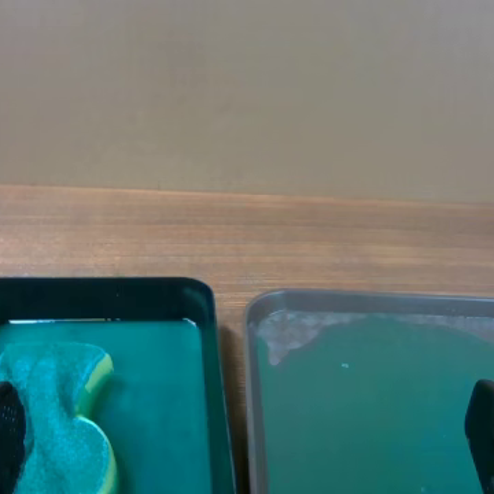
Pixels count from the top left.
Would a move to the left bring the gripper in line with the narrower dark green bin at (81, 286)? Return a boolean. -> True
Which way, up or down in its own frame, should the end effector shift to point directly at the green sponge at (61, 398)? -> Down.
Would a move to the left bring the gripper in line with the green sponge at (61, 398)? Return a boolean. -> True
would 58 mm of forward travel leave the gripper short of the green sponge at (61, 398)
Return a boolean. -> True
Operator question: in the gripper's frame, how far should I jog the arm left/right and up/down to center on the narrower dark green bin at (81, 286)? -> 130 mm left, 108 mm down.
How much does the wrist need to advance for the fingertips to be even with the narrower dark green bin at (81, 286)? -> 230 mm.
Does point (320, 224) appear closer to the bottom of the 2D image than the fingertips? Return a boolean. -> False.
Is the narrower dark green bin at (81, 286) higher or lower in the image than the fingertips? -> Higher.
